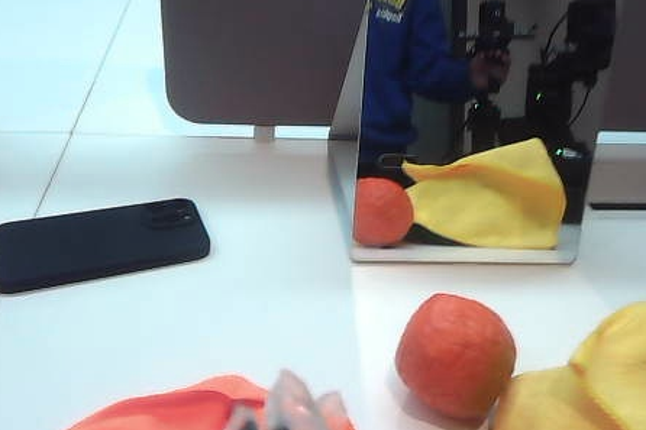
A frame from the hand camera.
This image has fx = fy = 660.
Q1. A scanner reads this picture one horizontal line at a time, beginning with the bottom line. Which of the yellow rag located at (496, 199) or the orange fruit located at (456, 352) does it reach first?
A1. the orange fruit

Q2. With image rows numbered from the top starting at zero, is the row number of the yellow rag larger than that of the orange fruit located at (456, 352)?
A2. no

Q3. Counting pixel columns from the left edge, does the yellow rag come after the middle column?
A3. yes

